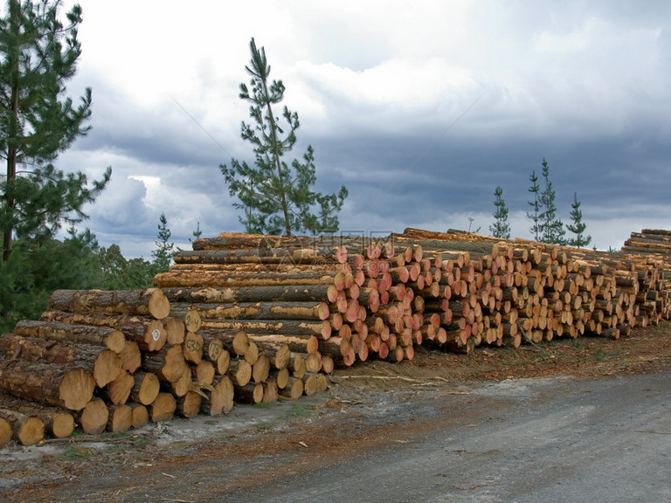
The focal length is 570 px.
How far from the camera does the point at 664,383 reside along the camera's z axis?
8789mm

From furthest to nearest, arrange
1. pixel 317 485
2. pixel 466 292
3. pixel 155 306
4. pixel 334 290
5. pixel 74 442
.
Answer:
pixel 466 292, pixel 334 290, pixel 155 306, pixel 74 442, pixel 317 485

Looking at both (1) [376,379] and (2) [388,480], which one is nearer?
(2) [388,480]

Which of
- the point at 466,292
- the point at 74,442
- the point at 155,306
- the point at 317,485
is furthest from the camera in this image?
the point at 466,292

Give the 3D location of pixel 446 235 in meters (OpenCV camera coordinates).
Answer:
(3.25, -0.47, 16.87)

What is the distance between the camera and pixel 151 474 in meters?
5.02

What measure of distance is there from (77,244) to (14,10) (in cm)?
484

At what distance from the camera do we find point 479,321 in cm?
1207

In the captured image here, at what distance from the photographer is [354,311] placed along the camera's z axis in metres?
9.70

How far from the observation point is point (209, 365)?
23.7 feet

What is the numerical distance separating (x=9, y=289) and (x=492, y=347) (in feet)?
32.2

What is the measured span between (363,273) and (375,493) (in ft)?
18.9

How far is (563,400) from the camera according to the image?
26.0 feet

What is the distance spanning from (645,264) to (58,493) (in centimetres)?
1739

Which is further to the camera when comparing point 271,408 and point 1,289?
point 1,289

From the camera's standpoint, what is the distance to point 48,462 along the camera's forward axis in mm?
5249

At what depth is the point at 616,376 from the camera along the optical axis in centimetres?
952

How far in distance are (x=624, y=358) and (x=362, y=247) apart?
5868 mm

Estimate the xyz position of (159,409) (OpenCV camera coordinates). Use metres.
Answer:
(-2.07, 1.87, 6.69)

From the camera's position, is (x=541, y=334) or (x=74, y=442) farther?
(x=541, y=334)

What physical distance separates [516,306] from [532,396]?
190 inches

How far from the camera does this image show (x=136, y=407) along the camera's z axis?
6.47 meters

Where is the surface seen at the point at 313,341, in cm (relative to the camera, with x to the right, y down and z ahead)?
(-35, 141, 891)
